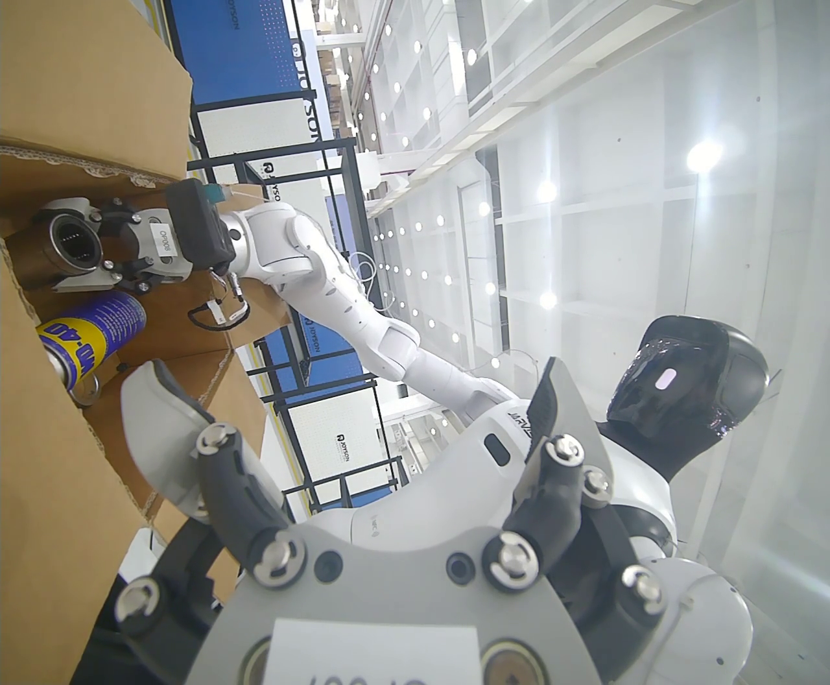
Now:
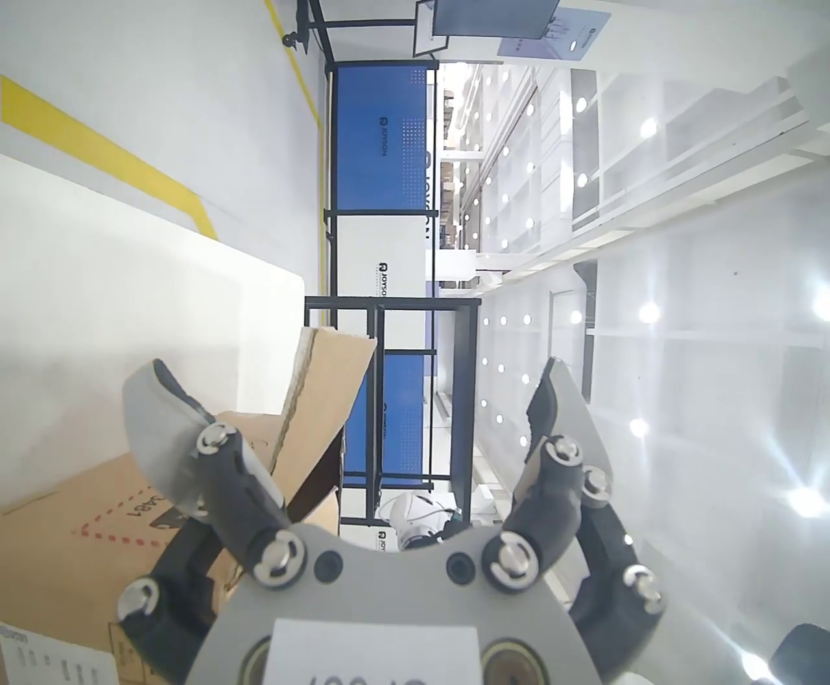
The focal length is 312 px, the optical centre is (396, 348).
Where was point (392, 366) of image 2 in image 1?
hidden
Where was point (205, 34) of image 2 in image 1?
out of view
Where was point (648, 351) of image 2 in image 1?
[548, 228]
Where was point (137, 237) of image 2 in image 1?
out of view
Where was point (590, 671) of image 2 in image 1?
on the gripper
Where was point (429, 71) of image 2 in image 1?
out of view
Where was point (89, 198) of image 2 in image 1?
out of view
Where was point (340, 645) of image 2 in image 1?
on the gripper
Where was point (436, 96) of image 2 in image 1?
out of view
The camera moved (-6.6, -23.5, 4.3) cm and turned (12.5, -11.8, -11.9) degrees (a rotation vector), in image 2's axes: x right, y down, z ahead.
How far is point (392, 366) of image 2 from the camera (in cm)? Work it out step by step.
Same point in image 1: hidden, so can't triangulate
Depth by eye ≈ 321.9 cm
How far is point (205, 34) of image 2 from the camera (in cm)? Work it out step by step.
Same point in image 1: out of view, so can't triangulate
Depth by eye ≈ 114.4 cm
